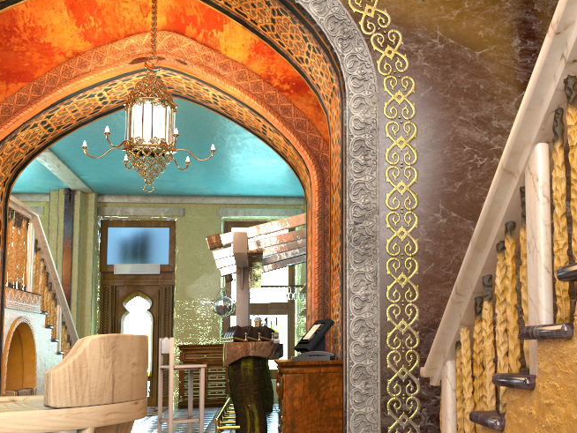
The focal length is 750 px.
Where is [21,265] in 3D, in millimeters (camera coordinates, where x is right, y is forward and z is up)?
(-3492, 10673, -684)

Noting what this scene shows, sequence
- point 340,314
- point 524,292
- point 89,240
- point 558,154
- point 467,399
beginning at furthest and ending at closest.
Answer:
point 89,240
point 340,314
point 467,399
point 524,292
point 558,154

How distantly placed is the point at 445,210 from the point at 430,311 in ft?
2.53

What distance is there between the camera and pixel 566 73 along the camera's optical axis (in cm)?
265

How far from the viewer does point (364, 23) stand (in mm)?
5779

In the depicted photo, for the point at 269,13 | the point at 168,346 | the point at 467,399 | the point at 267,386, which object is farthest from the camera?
the point at 267,386

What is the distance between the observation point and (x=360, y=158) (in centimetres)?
549

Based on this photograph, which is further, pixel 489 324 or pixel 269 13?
pixel 269 13

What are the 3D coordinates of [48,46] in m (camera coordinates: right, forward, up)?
(-2.61, 8.92, 1.83)

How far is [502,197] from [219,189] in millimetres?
12910

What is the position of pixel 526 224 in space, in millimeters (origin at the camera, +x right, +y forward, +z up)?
(971, 2994, -29)

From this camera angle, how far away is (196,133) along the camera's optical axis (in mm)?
11964

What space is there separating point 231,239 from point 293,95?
6.83 feet

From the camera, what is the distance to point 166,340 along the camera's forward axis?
10453mm

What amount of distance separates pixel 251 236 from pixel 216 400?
6513mm

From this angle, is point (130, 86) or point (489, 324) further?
point (130, 86)

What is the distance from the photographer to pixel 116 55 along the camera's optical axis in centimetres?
887

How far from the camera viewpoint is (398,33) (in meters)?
5.77

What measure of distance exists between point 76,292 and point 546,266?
13884 mm

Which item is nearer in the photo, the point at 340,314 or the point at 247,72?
the point at 340,314

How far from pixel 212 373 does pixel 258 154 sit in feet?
16.2

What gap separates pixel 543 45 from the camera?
2.68 m

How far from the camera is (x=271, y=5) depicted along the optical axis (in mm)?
6111
